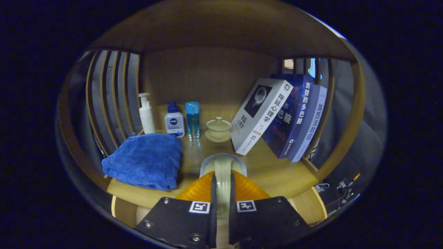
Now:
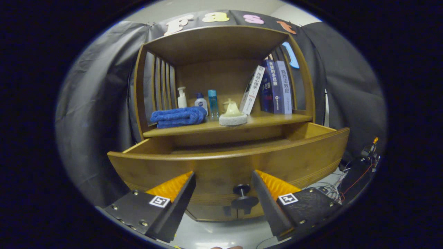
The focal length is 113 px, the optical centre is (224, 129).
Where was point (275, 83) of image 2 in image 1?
[299, 121]
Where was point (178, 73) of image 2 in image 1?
[145, 63]
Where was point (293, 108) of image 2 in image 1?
[303, 157]
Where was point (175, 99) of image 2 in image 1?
[136, 109]
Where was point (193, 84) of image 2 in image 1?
[165, 82]
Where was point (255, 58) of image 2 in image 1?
[269, 53]
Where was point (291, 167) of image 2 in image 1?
out of view
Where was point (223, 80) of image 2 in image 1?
[214, 81]
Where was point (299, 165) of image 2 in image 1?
out of view
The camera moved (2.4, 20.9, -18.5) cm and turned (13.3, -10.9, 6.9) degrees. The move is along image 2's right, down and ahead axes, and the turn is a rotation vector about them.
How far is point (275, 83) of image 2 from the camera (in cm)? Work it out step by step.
Same point in image 1: (299, 121)
Lens distortion: too large to triangulate
Estimated depth ≈ 38.3 cm
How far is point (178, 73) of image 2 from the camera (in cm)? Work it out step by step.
Same point in image 1: (145, 63)
Lens distortion: too large to triangulate
Estimated depth ≈ 54.8 cm
